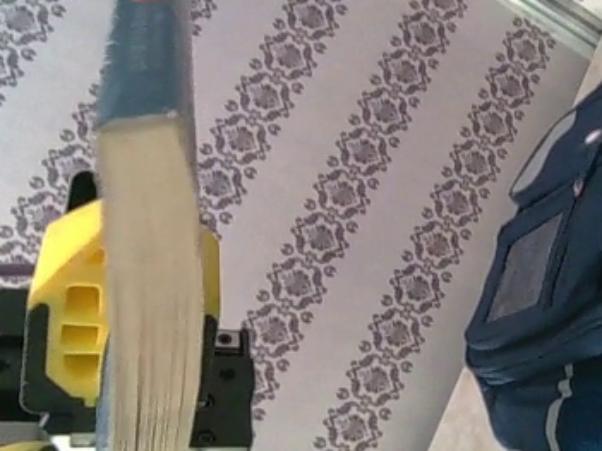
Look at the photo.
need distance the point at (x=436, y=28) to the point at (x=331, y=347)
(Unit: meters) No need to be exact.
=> 0.43 meters
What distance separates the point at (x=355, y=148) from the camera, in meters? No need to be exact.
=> 0.82 meters
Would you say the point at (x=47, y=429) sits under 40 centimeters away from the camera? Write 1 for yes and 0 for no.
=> 1
